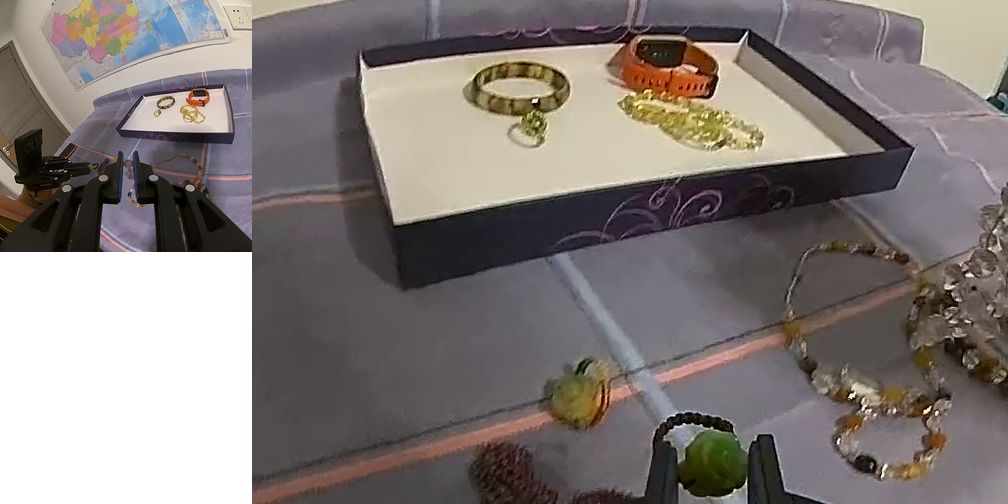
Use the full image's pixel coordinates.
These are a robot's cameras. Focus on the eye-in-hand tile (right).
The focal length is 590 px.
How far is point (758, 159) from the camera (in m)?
0.34
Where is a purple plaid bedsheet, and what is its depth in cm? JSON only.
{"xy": [274, 322], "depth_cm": 18.0}
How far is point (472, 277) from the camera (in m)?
0.22
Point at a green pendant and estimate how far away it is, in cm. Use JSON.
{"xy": [712, 462], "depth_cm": 12.3}
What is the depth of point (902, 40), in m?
0.65
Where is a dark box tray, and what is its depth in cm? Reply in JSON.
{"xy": [611, 217], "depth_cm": 24.7}
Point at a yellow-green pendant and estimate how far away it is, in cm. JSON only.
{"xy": [579, 394], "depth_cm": 19.5}
